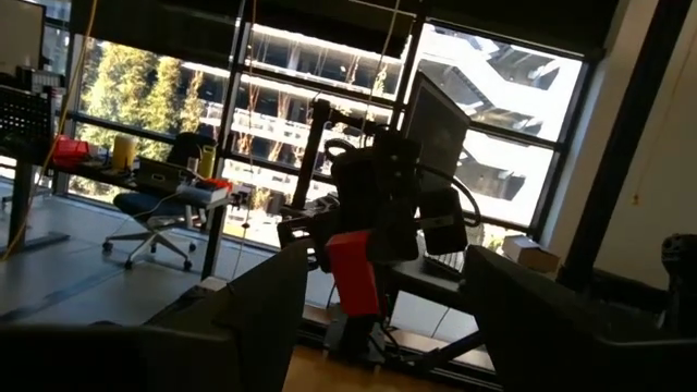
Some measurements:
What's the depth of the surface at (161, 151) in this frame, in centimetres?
350.3

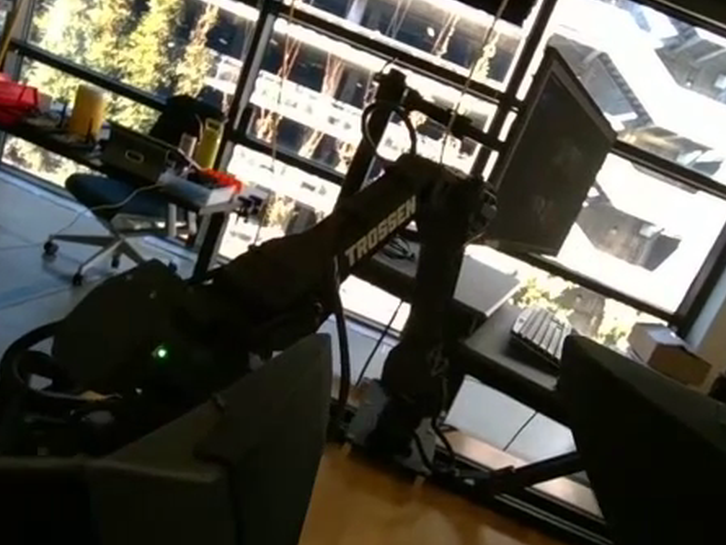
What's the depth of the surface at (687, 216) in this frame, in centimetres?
330.4

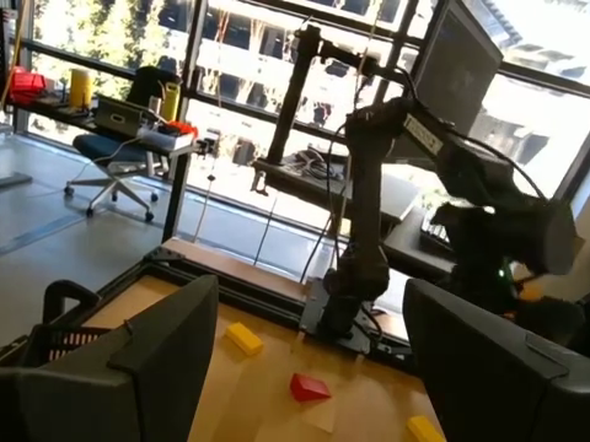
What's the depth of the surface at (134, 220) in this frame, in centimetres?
297.8

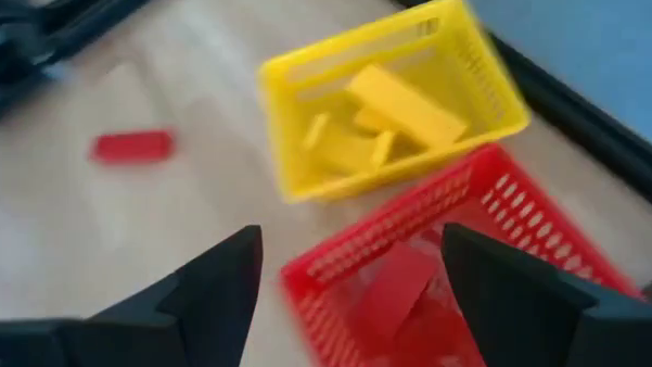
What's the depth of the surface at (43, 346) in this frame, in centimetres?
3.3

